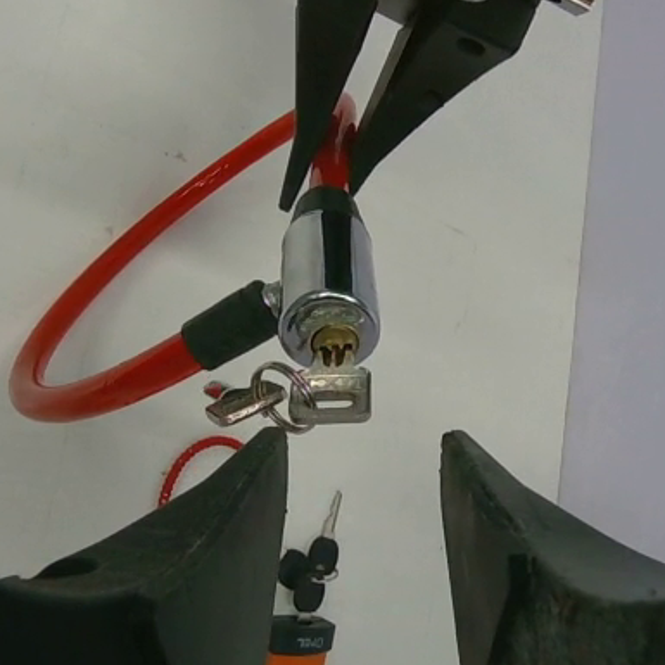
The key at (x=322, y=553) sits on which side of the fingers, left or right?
My answer: left.
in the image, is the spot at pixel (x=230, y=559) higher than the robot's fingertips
No.
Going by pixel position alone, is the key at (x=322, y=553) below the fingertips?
Yes.
